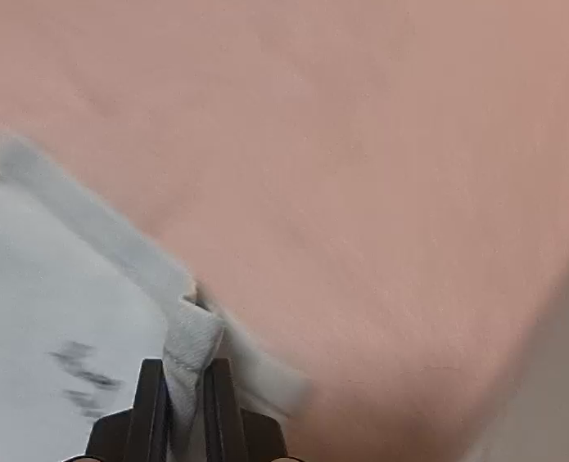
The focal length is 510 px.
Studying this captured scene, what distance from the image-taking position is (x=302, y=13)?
221 mm

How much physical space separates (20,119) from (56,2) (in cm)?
11.2

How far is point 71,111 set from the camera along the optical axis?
0.628 ft

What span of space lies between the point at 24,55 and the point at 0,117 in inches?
1.98

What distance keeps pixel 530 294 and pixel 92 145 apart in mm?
159

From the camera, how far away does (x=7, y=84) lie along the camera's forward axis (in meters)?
0.210

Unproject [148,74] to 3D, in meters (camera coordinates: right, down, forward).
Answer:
(-0.056, -0.068, 0.201)

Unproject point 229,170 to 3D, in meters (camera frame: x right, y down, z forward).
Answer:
(-0.018, -0.020, 0.166)

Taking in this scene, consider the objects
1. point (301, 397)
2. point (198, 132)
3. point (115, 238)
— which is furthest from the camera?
point (198, 132)

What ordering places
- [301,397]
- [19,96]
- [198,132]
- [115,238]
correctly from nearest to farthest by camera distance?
[301,397], [115,238], [198,132], [19,96]

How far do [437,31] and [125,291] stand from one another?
0.173 m

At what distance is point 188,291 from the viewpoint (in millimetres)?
138

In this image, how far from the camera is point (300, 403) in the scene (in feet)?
0.397

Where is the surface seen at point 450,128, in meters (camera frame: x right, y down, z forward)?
(0.061, -0.036, 0.172)

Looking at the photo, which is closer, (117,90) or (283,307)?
(283,307)

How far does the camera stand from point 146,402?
0.094 m

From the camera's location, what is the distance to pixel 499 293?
135mm

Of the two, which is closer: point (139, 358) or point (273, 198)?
point (139, 358)

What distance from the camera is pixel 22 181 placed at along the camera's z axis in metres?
0.166

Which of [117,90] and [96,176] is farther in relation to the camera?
[117,90]

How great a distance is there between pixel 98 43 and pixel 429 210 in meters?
0.172

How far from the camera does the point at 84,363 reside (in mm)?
128

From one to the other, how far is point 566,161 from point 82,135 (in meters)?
0.183
